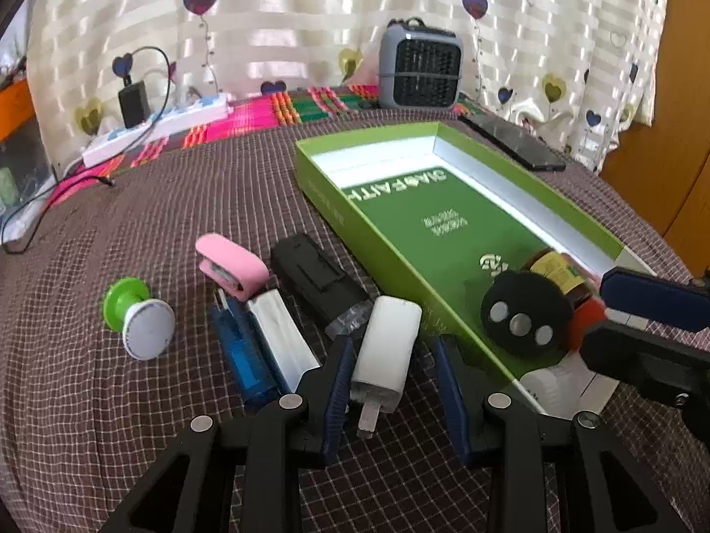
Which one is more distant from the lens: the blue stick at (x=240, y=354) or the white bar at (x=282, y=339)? the white bar
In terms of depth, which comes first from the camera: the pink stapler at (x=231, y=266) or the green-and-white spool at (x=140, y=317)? the green-and-white spool
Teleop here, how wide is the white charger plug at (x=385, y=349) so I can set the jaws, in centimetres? about 1.9 centimetres
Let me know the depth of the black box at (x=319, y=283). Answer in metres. about 0.139 metres
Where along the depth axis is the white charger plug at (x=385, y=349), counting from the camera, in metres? about 0.110 metres
